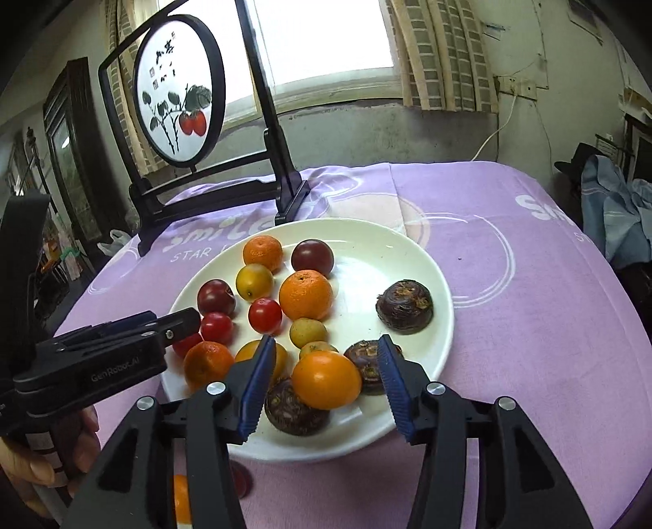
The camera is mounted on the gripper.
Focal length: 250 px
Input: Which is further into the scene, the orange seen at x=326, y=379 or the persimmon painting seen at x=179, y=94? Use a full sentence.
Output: In this photo, of the orange seen at x=326, y=379 and the persimmon painting seen at x=179, y=94, the more distant one is the persimmon painting.
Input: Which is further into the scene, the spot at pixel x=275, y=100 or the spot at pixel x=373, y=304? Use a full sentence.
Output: In this photo, of the spot at pixel x=275, y=100 and the spot at pixel x=373, y=304, the more distant one is the spot at pixel x=275, y=100.
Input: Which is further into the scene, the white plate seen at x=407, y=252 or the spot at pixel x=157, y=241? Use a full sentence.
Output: In this photo, of the white plate seen at x=407, y=252 and the spot at pixel x=157, y=241, the more distant one is the spot at pixel x=157, y=241.
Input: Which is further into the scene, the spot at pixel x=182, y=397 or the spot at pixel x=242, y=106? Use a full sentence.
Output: In this photo, of the spot at pixel x=182, y=397 and the spot at pixel x=242, y=106, the more distant one is the spot at pixel x=242, y=106.
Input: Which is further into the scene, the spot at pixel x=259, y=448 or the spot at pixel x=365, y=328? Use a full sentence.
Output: In this photo, of the spot at pixel x=259, y=448 and the spot at pixel x=365, y=328, the more distant one is the spot at pixel x=365, y=328.
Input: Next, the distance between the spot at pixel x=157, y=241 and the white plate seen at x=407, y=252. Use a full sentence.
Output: The distance from the spot at pixel x=157, y=241 to the white plate seen at x=407, y=252 is 50.5 cm.
